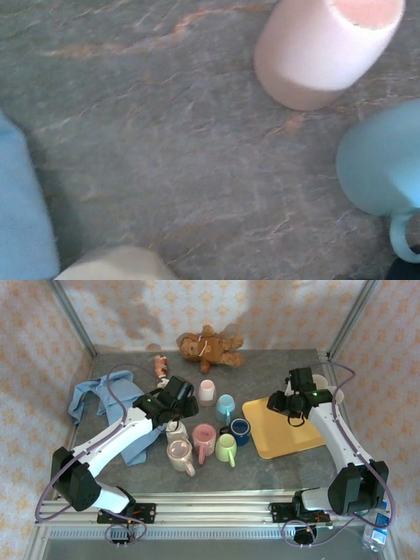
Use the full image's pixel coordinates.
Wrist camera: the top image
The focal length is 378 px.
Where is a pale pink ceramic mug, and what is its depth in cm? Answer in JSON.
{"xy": [325, 32], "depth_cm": 21.3}
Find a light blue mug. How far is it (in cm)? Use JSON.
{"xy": [416, 166], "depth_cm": 22.5}
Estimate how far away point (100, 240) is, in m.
0.251
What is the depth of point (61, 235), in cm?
24.6
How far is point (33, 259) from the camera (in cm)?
19.3
